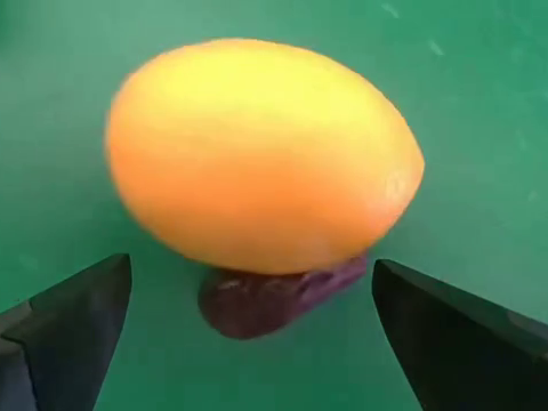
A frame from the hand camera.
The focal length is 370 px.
To grasp the orange fruit, what opening width is needed? [meters] A rough figure will do.
0.05 m

Looking at this picture, how long is the orange fruit? [meters] A rough figure will do.
0.08 m

What depth does the camera see the orange fruit at? [meters] A rough figure will do.
0.08 m

